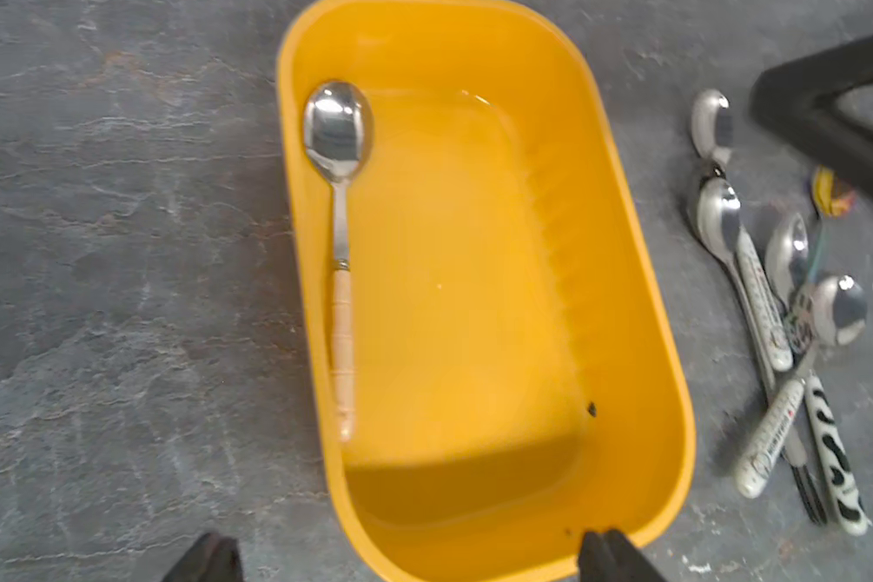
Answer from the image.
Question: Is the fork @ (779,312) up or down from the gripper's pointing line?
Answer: down

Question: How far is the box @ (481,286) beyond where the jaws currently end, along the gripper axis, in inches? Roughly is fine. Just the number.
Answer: 8

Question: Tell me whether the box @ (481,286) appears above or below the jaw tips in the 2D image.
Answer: above

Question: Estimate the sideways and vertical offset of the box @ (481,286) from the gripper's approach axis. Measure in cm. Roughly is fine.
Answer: right 4; down 8

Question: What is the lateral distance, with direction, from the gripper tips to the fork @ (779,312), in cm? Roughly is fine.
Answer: right 25

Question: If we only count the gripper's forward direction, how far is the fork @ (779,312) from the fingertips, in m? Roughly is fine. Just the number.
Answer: 0.26

